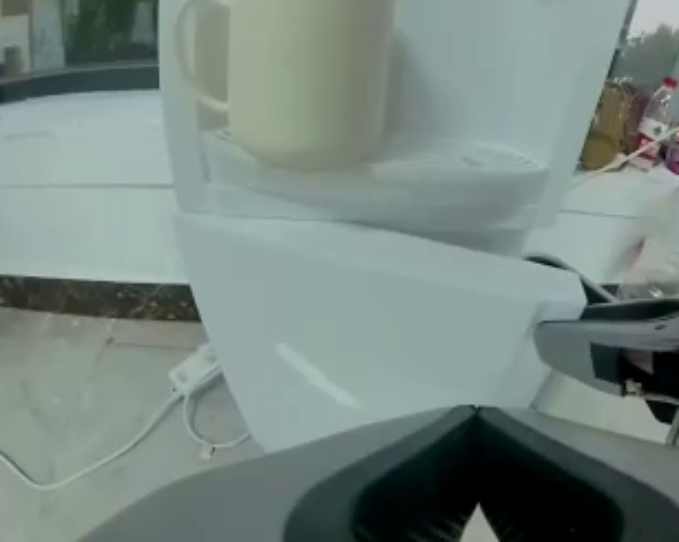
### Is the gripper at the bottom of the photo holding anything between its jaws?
No, nothing can be seen between its jaws.

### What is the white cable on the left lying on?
The white cable is lying on the floor.

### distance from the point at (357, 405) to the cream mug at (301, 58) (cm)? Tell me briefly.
About 26.3 cm.

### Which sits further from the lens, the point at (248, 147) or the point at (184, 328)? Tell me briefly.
My answer is the point at (184, 328).

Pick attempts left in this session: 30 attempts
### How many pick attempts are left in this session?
30 attempts

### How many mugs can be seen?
There is one mug.

